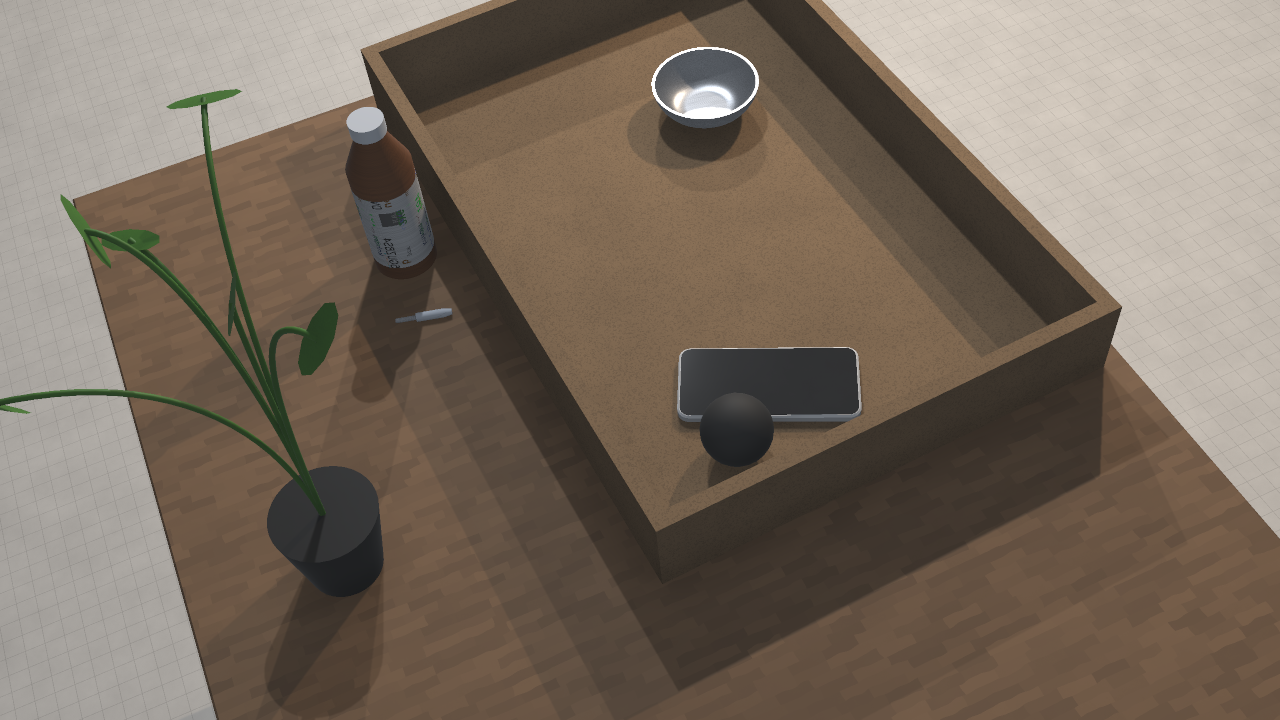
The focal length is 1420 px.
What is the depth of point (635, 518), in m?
1.035
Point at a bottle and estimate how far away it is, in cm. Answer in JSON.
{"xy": [388, 197], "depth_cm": 116.9}
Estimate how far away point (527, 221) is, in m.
1.276
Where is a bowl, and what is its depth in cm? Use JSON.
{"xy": [705, 86], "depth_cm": 136.3}
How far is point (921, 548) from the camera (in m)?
1.048
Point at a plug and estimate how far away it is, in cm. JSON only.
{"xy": [426, 315], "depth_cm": 121.2}
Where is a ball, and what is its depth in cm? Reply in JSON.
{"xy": [736, 429], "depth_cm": 105.9}
